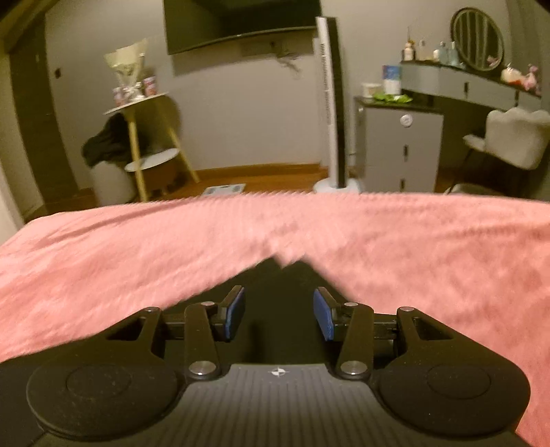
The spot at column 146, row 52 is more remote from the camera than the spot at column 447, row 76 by 0.420 m.
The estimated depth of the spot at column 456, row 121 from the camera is 1.061 m.
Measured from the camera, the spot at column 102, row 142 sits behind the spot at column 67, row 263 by 1.112 m.
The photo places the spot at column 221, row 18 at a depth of 1.111 m.
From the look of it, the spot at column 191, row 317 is 0.083 m from the camera.
